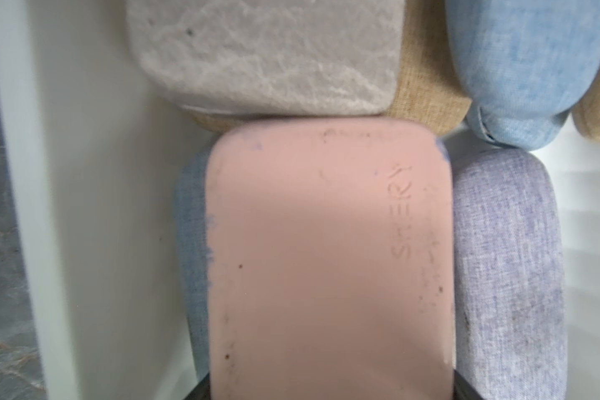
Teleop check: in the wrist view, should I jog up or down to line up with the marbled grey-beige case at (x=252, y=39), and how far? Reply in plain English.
93 mm up in the wrist view.

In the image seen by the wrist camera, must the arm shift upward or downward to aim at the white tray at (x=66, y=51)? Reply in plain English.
The answer is up.

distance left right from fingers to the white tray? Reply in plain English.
64 mm left, more or less.

